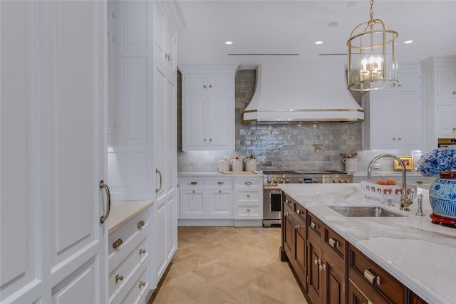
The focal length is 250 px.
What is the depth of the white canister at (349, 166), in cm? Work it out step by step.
Opposite edges: (350, 157), (350, 173)
True size ≈ 27.7 cm
Apparent size = 173 - 157 = 16 px
Depth = focal length * true size / apparent size = 250 * 27.7 / 16 = 432.8 cm
